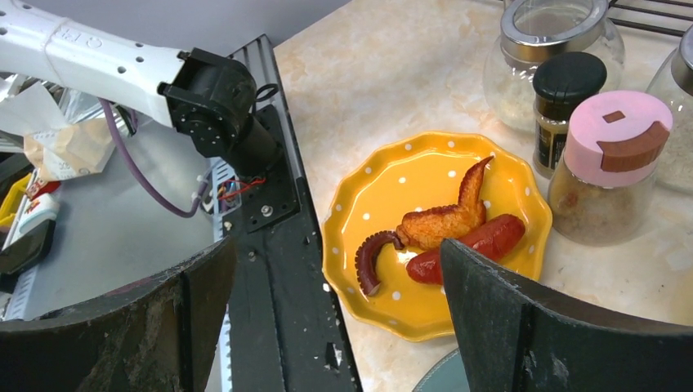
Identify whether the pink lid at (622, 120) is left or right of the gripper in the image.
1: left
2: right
2
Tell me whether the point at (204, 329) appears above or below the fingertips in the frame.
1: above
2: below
2
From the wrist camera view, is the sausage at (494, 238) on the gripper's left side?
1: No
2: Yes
1
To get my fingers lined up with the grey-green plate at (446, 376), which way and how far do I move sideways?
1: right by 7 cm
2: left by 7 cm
1
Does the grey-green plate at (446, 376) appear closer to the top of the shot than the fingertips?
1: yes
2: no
2
